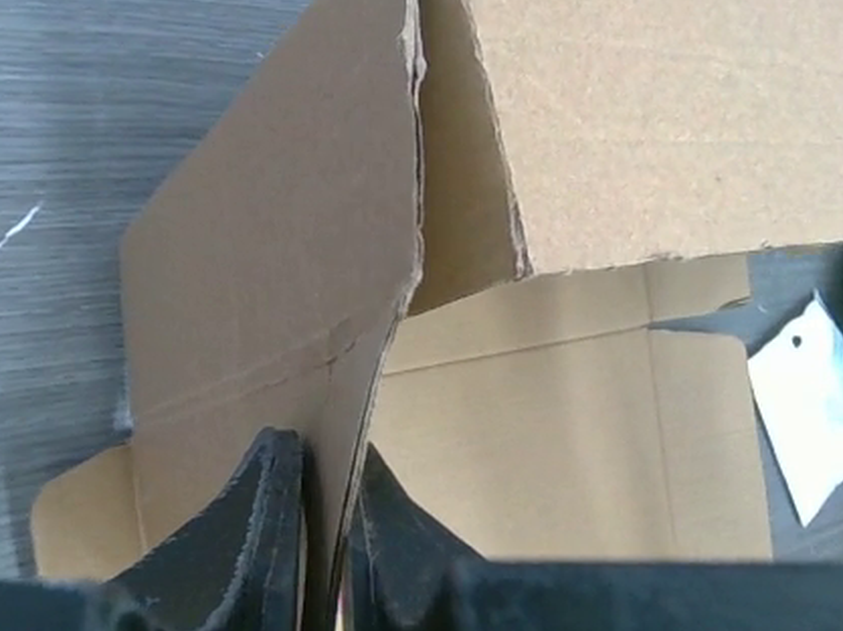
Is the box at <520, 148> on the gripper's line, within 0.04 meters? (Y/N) N
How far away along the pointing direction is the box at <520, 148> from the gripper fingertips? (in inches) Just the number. 0.4
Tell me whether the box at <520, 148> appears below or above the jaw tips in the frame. above
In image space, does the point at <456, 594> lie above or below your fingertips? below
